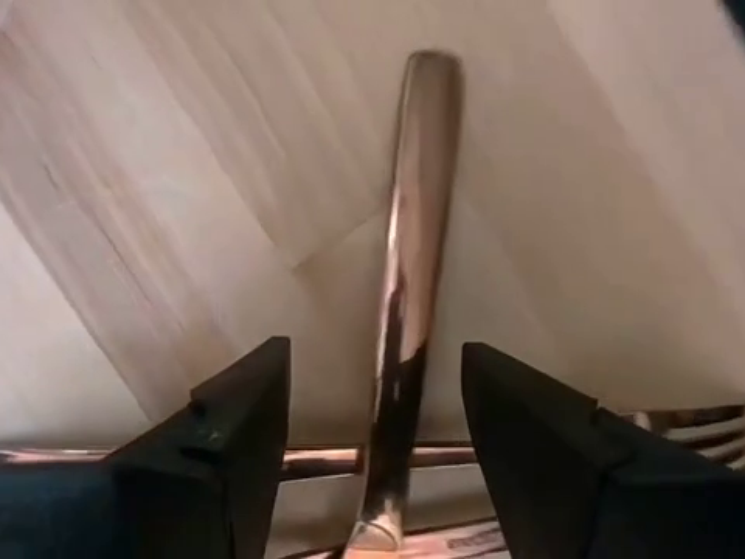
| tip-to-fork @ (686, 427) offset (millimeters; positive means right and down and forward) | +84, +28, +18 |
